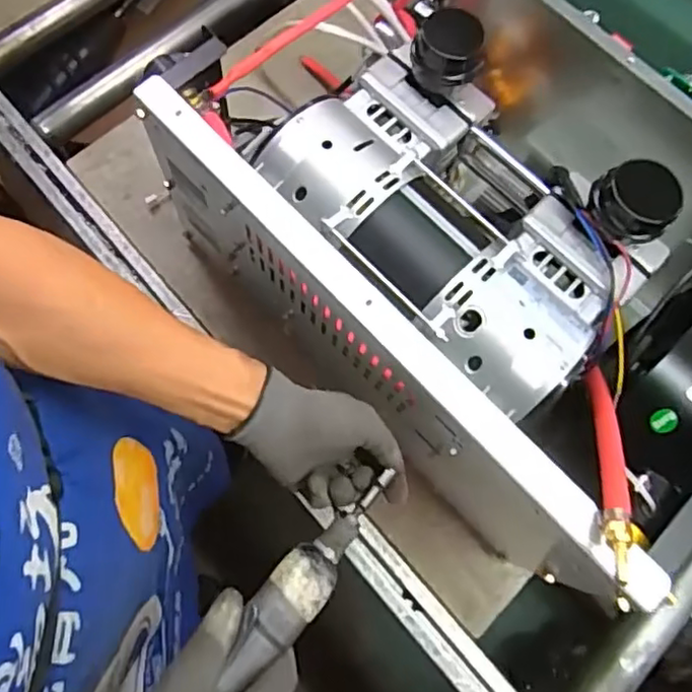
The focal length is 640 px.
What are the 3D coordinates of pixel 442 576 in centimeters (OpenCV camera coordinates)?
(9.6, 21.9, 71.1)

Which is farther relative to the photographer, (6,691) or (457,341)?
(457,341)

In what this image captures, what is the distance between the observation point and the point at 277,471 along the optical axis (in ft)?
1.698

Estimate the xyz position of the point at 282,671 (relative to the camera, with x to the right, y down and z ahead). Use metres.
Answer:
(-0.045, 0.210, 0.485)

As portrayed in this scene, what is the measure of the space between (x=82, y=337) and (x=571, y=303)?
1.178ft

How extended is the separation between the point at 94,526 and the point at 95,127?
1.835ft

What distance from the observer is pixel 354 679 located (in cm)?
143.5

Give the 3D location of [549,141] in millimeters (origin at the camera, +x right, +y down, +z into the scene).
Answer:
(244, -255, 750)

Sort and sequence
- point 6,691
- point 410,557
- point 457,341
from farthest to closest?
point 410,557, point 457,341, point 6,691

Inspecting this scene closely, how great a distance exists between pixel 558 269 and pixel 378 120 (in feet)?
0.638

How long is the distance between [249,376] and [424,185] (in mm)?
209

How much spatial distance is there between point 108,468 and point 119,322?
11.9 centimetres

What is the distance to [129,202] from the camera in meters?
0.756

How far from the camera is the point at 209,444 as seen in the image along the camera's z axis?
0.755 metres

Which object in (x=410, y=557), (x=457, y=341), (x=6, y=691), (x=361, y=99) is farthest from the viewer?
(x=410, y=557)

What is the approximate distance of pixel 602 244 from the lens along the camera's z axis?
19.94 inches

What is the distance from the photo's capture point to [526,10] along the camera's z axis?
69.3 centimetres

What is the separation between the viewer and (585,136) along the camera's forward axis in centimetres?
72.8

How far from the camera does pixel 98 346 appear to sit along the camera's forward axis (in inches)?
16.62

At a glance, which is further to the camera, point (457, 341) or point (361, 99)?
point (361, 99)

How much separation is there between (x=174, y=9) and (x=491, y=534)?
955 mm

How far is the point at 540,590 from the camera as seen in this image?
147.4 centimetres
